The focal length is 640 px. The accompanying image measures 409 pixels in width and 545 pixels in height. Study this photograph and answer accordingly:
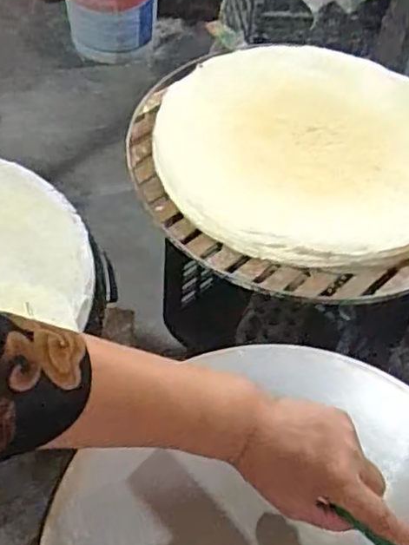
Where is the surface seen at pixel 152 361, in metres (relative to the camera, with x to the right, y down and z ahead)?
(-0.033, 0.058, 0.410)

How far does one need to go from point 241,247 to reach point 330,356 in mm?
156

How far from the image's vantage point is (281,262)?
654mm

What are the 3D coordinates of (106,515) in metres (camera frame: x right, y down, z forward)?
(-0.075, 0.186, 0.480)

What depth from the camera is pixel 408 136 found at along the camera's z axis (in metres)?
0.71

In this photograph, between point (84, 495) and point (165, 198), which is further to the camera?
point (165, 198)

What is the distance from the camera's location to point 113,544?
46.8 centimetres

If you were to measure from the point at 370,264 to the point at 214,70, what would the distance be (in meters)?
0.32

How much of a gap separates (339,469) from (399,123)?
1.501 ft

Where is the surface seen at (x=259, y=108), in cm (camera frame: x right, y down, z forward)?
(6.4, -19.1, 75.6)

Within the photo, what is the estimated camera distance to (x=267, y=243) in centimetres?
63.7

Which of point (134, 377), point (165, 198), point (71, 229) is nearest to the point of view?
point (134, 377)

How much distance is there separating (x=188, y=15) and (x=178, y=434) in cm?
175.1

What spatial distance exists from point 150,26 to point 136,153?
1.23m

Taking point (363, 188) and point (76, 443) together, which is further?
point (363, 188)

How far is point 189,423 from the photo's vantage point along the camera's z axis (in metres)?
0.41

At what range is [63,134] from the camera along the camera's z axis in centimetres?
194.2

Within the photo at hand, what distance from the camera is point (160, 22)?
77.47 inches

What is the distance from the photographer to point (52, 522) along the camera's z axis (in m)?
0.48

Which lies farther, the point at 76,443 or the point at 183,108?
the point at 183,108

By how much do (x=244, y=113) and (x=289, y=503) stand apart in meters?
0.48

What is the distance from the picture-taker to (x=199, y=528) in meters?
0.47

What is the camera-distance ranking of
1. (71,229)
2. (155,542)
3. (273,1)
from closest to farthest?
(155,542) → (71,229) → (273,1)
